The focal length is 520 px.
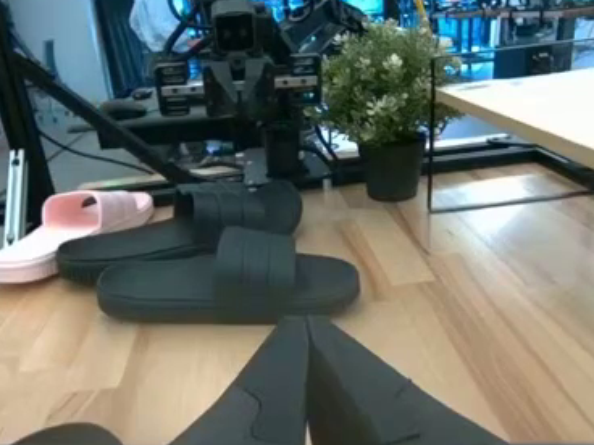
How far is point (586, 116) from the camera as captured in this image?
0.40 metres

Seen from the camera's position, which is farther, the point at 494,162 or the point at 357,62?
the point at 494,162

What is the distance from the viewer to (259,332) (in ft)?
1.44

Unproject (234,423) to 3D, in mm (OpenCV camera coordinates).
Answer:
(-7, 24, 62)

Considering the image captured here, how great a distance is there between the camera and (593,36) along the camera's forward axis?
3544 millimetres

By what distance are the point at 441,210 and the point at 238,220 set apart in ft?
0.85

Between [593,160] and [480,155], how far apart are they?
479mm

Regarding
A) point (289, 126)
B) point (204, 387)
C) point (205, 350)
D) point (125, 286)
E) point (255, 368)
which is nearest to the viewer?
point (255, 368)

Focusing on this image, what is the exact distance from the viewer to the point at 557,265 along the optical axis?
50.4 cm

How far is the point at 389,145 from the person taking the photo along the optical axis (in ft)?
2.16

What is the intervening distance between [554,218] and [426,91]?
0.661ft

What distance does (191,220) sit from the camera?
60.3 centimetres

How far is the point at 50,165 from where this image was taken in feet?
2.70

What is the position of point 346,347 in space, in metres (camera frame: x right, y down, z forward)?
(0.008, 0.021, 0.089)

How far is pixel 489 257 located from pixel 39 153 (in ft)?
1.96

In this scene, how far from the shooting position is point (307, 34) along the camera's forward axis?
76.7 cm

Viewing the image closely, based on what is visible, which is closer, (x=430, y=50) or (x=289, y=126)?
(x=430, y=50)

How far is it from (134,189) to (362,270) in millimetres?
434

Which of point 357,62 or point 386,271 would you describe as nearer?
point 386,271

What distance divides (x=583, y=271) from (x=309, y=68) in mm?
347

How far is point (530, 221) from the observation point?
1.973 feet

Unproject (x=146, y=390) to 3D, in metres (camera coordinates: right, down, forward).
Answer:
(-0.111, 0.124, 0.375)

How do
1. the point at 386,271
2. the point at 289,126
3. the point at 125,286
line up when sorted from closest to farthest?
the point at 125,286
the point at 386,271
the point at 289,126
